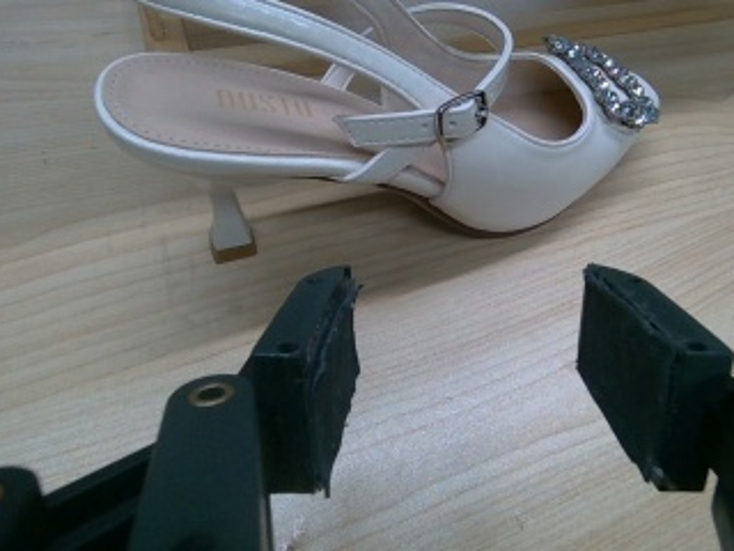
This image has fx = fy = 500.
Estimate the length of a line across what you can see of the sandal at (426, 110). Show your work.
Physical size: about 18.1 cm
Edge pixels: (143, 53), (624, 151)
Apparent size = sqrt((624 - 143)^2 + (151 - 53)^2) = 491 px
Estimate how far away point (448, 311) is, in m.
0.185
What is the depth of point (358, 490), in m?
0.146
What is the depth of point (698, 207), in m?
0.234
